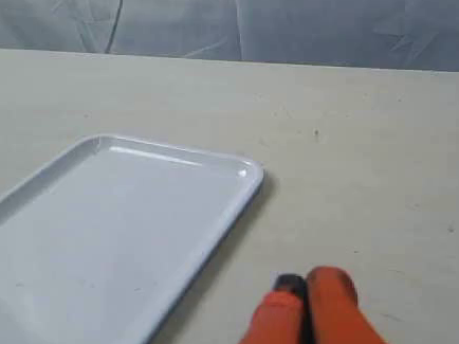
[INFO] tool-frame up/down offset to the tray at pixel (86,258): 12 cm down
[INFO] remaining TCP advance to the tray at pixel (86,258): 24 cm
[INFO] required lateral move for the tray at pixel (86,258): left
